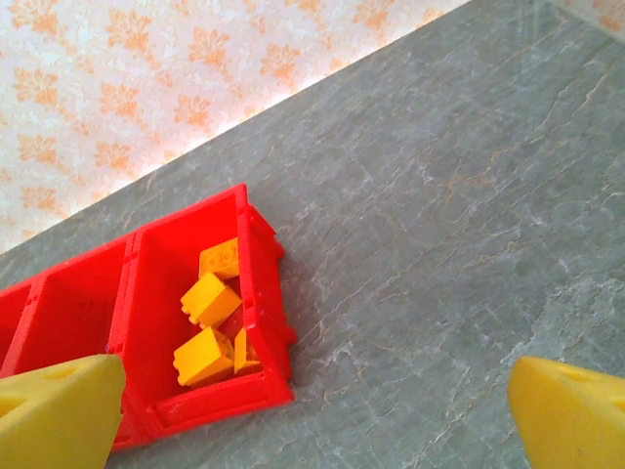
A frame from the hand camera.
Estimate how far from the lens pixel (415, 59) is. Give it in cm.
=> Approx. 47.1 centimeters
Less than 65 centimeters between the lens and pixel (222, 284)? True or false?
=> True
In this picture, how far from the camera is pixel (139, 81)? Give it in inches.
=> Approx. 19.7 inches
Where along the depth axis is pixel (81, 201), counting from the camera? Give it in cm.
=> Approx. 60.1 centimeters
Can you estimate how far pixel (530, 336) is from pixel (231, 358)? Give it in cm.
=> Approx. 22.9 centimeters
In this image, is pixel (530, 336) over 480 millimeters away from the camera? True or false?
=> False
